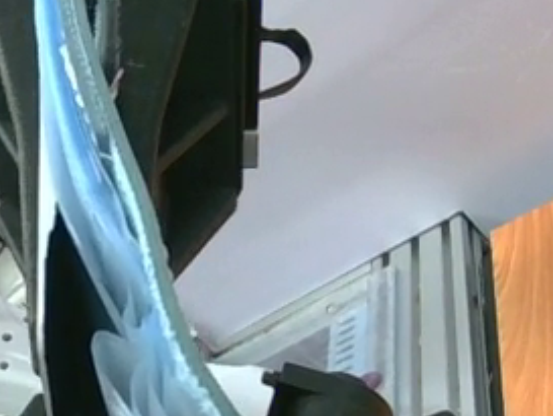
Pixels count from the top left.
Taking depth into account, point (343,126) and point (199,212) are 0.543 m apart.
Of point (509,214) and point (199,212), the shallower in depth is point (199,212).
Looking through the camera, point (343,126) is about 0.733 m away.
